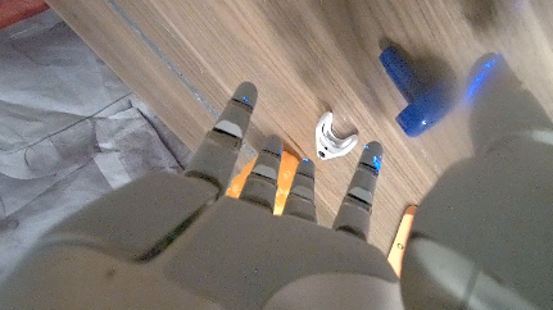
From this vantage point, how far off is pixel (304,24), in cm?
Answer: roughly 19.6 cm
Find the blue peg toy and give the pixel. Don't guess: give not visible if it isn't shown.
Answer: (411,91)
